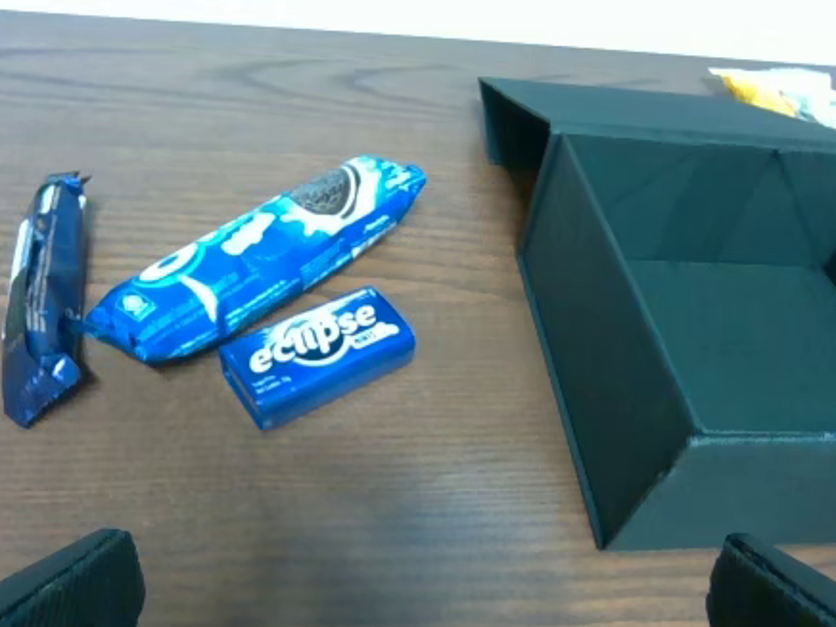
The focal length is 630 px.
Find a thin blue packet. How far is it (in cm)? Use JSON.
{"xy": [259, 259], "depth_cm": 27.9}
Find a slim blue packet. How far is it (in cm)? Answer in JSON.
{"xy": [298, 363], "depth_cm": 25.8}
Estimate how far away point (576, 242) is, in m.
0.279
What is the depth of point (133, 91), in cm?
43.6
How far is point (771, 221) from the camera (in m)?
0.354
